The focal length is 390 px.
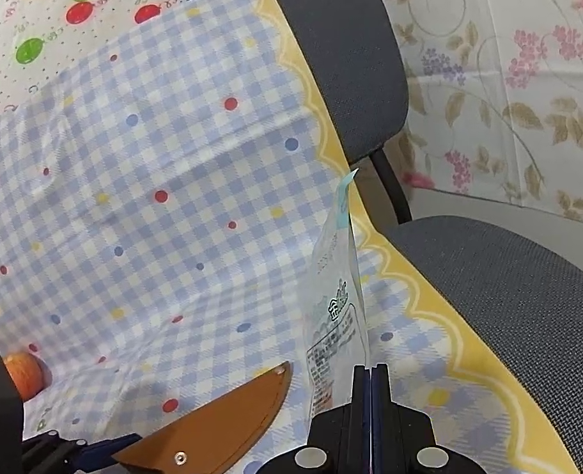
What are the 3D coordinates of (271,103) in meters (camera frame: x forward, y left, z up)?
(0.426, 0.026, 0.149)

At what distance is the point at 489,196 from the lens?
0.505 metres

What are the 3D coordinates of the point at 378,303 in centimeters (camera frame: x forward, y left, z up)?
(31.7, -7.1, -5.5)

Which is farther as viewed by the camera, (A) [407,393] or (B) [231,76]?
(B) [231,76]

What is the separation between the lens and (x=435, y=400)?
20.5 centimetres

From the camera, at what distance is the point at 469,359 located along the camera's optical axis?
219mm

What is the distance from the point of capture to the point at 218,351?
34.3 cm

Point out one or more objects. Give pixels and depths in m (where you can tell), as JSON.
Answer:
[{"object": "clear plastic wrapper", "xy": [341, 292]}, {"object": "chair", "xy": [521, 292], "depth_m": 0.246}]

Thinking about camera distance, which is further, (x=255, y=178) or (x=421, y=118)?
(x=421, y=118)

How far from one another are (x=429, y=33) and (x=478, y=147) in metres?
0.170

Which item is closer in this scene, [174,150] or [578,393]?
[578,393]

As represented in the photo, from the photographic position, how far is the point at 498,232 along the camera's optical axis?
326 millimetres

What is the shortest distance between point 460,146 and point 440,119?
0.161 ft

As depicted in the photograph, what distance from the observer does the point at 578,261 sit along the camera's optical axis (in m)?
0.404

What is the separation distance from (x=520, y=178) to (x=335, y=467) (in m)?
0.478

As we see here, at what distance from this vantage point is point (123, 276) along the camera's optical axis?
46.0cm

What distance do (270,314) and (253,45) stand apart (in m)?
0.299

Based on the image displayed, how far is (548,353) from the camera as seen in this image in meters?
0.192
